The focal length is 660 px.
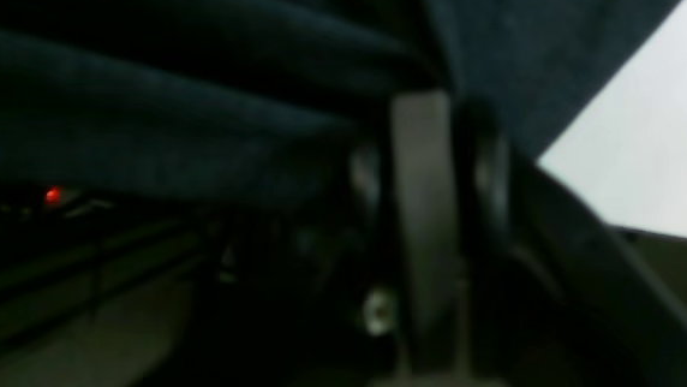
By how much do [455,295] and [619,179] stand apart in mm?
64

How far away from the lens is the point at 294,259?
8.3 cm

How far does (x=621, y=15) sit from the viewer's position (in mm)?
126

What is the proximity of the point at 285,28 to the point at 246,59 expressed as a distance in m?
0.010

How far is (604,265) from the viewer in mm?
74

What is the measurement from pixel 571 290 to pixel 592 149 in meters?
0.079

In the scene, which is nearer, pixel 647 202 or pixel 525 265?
pixel 525 265

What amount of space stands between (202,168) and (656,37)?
10.1 centimetres

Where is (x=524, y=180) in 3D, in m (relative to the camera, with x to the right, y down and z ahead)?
(0.026, -0.002, 0.092)

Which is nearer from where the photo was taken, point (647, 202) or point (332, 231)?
point (332, 231)

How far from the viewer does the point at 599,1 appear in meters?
0.126

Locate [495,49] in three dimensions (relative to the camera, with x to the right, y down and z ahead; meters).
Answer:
(0.030, -0.028, 0.126)

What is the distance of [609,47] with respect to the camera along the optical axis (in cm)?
12.6

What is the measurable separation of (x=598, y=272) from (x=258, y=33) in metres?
0.081

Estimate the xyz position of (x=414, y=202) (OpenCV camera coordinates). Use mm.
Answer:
(11, 1, 98)

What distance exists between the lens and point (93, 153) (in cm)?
13.1

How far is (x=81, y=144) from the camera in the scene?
5.16 inches

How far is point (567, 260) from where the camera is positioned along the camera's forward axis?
7.5 cm

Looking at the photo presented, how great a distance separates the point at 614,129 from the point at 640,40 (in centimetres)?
2.2

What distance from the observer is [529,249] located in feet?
0.267

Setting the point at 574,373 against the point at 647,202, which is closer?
the point at 574,373
